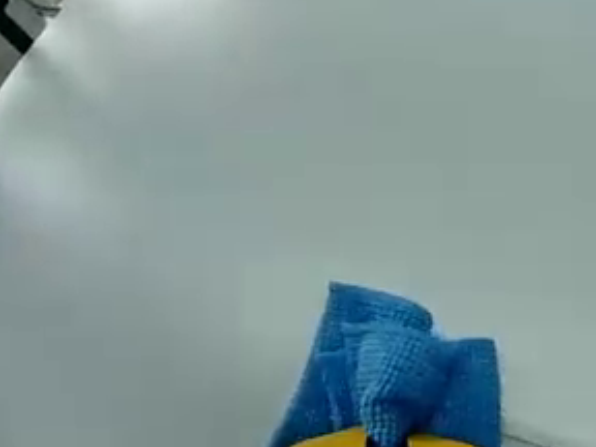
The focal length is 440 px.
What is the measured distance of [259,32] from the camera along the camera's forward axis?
10.04 inches

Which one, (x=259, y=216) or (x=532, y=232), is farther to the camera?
(x=259, y=216)

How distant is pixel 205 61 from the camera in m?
0.262

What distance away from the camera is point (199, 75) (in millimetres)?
257

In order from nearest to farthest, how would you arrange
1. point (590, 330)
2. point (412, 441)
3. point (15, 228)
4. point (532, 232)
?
point (412, 441)
point (590, 330)
point (532, 232)
point (15, 228)

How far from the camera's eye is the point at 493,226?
148 millimetres

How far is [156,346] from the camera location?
0.182 metres

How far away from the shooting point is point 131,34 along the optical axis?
33.3cm

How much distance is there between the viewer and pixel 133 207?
226mm

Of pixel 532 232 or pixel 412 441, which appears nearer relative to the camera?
pixel 412 441

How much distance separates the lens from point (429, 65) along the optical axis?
193 millimetres

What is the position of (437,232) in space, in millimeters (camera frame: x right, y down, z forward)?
(51, 3, 155)

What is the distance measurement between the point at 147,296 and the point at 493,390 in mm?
154

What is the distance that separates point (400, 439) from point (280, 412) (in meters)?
0.065

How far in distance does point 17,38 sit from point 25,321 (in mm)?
724

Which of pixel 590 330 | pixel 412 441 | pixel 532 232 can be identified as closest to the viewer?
pixel 412 441

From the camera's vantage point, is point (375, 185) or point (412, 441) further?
point (375, 185)

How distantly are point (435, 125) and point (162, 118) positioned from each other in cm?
16.1

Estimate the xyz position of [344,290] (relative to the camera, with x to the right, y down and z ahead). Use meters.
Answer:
(0.015, 0.021, 0.136)

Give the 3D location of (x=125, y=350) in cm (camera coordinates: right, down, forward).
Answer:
(-8.3, 5.8, 18.8)

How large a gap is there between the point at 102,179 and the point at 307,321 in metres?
0.167

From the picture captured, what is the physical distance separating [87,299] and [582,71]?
0.271 meters

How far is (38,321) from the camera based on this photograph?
0.736 feet
